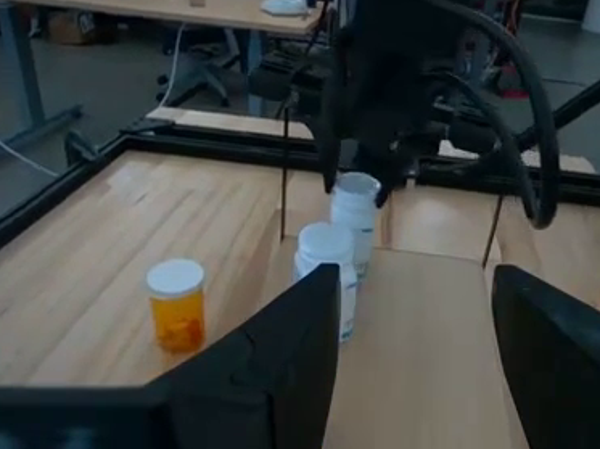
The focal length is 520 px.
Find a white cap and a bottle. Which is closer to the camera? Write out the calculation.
White cap: at (176, 275), depth: about 41.7 cm
Bottle: at (322, 243), depth: about 36.9 cm
Depths: 36.9 < 41.7
Closer: bottle
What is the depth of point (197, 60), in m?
3.60
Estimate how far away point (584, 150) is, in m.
3.28
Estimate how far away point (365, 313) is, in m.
0.44
